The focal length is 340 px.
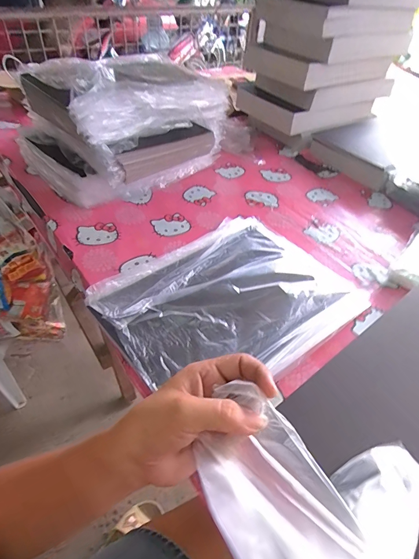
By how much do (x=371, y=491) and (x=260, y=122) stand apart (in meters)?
1.08

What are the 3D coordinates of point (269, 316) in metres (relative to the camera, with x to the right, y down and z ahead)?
(0.095, 0.058, 0.545)

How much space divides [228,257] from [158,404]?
442 millimetres

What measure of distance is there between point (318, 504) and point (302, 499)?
0.01m

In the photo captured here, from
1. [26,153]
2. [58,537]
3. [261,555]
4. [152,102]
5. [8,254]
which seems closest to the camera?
[261,555]

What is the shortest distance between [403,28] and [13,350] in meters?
1.78

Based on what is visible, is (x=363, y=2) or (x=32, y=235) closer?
(x=363, y=2)

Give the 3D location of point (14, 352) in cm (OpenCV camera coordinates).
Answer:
(-82.7, 31.0, 145.6)

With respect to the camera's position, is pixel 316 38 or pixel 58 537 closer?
pixel 58 537

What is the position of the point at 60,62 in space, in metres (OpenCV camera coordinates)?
(-0.336, -0.488, 0.774)

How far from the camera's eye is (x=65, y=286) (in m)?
1.50

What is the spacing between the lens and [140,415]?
0.24m

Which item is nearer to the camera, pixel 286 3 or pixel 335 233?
pixel 335 233

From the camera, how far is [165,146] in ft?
2.43

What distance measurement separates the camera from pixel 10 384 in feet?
4.04

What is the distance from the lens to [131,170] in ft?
2.34

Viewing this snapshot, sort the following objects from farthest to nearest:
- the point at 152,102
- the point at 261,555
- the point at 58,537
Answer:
the point at 152,102
the point at 58,537
the point at 261,555

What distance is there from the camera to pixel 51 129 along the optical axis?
0.91 meters

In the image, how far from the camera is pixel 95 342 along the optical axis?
47.92 inches

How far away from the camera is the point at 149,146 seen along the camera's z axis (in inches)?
28.60

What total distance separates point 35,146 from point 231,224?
503 millimetres

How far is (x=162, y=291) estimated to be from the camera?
56.4 cm

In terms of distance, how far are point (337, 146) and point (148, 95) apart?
1.863ft
